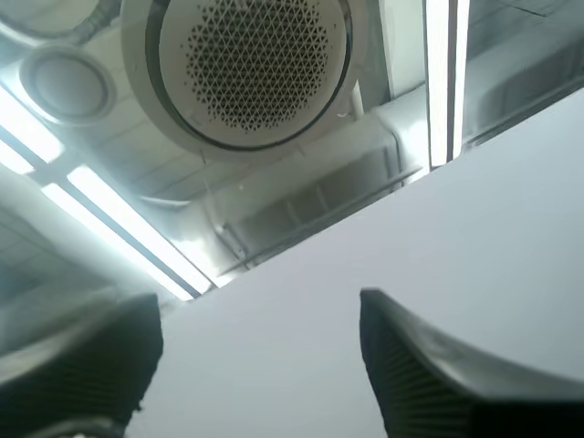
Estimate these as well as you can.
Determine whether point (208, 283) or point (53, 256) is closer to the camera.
Point (53, 256)

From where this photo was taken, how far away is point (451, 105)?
192 cm

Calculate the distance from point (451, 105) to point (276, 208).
115 cm

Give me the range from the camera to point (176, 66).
125 cm

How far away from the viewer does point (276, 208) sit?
220 cm

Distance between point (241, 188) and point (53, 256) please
115 cm

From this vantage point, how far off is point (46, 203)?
181 cm

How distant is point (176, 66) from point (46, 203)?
113 cm

